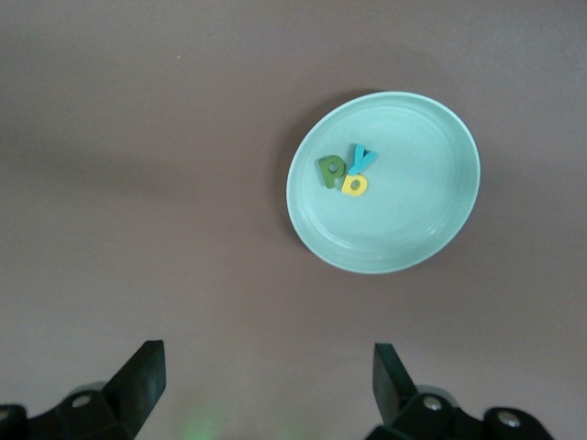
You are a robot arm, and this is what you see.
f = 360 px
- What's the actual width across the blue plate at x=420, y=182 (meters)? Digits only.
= 0.20
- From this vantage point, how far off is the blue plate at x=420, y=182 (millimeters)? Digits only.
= 382
